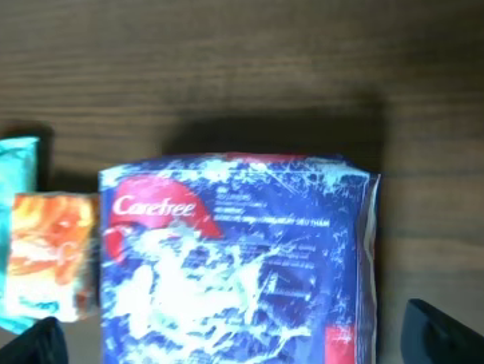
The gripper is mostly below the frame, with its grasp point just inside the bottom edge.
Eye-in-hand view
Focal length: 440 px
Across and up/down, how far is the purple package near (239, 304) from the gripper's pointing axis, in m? Right: 0.007 m; down: 0.048 m.
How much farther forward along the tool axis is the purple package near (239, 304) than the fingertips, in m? 0.073 m.
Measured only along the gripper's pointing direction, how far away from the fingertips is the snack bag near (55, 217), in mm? 149 mm.
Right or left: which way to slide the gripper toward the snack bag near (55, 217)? Left.
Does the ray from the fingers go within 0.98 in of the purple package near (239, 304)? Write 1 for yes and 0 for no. 0
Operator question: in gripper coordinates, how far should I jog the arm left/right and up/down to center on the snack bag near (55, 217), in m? Left: 0.097 m; down: 0.049 m.
